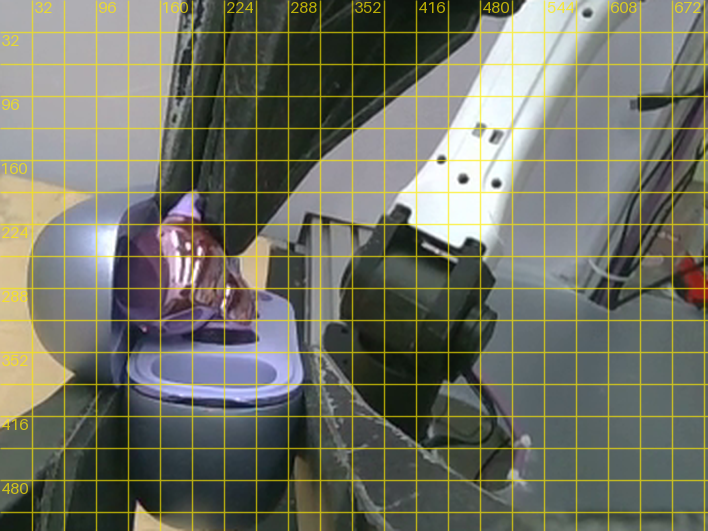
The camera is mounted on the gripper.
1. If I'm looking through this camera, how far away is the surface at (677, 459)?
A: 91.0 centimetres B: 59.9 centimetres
B
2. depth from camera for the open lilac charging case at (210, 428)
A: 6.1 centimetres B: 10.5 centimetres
B
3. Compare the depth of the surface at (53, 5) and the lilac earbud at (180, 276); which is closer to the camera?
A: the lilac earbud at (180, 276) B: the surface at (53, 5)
A
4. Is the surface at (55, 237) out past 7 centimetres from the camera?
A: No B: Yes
B
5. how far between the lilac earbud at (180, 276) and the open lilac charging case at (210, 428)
2.5 centimetres
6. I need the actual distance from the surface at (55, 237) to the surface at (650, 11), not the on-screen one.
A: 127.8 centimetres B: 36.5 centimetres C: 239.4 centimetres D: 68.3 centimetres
D
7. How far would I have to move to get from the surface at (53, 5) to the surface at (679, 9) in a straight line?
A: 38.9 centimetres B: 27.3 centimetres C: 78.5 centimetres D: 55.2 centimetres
D
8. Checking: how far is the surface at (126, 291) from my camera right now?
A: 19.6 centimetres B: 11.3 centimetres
B
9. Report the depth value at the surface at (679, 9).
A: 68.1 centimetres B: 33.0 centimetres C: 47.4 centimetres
A
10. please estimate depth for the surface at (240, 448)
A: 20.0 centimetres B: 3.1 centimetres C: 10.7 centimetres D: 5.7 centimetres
C
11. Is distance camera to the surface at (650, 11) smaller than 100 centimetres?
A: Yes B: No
A
